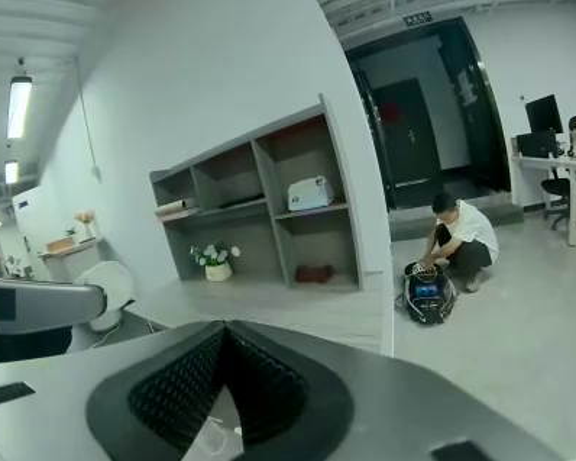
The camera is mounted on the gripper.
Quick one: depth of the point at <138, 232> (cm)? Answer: I'd estimate 124.1 cm.
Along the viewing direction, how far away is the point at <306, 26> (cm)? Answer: I'd say 59.9 cm.
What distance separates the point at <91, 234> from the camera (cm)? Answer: 155.4 cm.
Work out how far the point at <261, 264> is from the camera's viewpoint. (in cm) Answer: The point at <261, 264> sits about 95.4 cm away.
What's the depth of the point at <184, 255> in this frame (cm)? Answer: Its depth is about 105.1 cm.
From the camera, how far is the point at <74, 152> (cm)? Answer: I'd say 135.9 cm.
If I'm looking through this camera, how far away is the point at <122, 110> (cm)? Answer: I'd say 98.8 cm.
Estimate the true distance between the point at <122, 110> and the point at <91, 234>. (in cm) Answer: 130.8 cm
